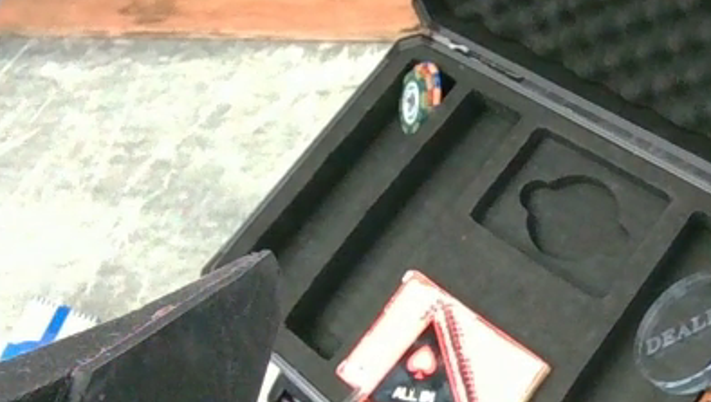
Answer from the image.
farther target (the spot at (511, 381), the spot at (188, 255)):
spot at (188, 255)
